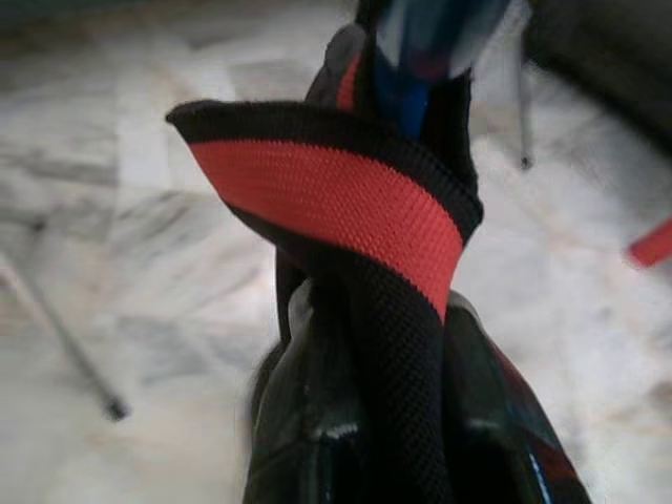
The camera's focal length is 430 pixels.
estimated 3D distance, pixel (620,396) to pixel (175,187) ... 100.6 cm
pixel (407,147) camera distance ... 6.0 cm
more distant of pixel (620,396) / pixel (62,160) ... pixel (62,160)
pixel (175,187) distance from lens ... 94.2 cm
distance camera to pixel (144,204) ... 90.7 cm
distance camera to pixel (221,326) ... 79.3 cm
